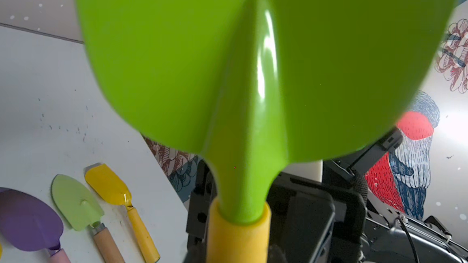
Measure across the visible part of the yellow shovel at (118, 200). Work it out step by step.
Actual size ~ 20.0 cm
Opposite edges: (94, 166), (159, 257)
Size in pixels = sqrt((159 - 94)**2 + (257 - 166)**2) = 112 px
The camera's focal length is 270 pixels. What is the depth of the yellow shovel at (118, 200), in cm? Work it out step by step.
Distance from the camera = focal length * actual size / size in pixels = 270 * 20.0 / 112 = 48.2 cm
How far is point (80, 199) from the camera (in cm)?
44.7
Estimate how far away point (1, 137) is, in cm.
40.4
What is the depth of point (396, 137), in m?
0.203
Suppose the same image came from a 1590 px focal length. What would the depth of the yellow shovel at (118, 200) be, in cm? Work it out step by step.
Distance from the camera = focal length * actual size / size in pixels = 1590 * 20.0 / 112 = 283.9 cm
